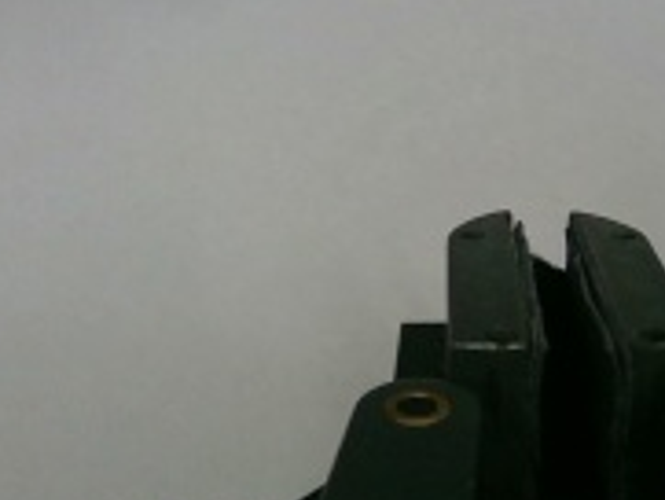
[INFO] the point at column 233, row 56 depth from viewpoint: 0.197m.
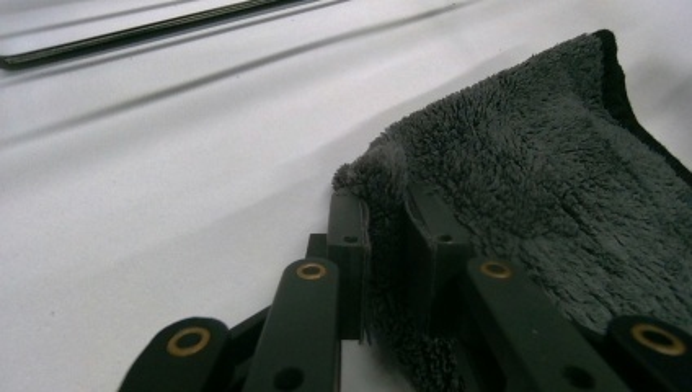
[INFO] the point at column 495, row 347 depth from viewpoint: 0.055m.
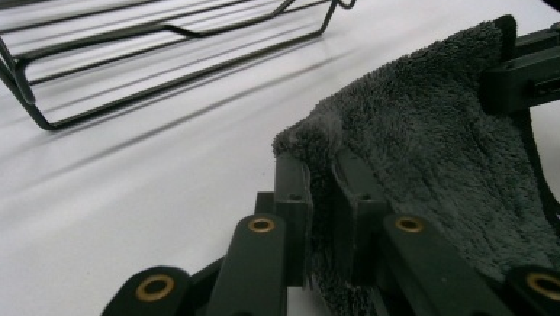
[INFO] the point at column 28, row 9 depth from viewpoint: 0.201m.
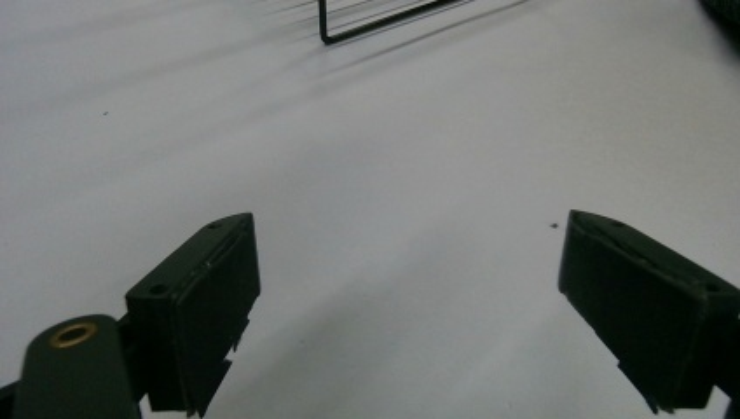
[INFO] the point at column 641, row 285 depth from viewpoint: 0.072m.
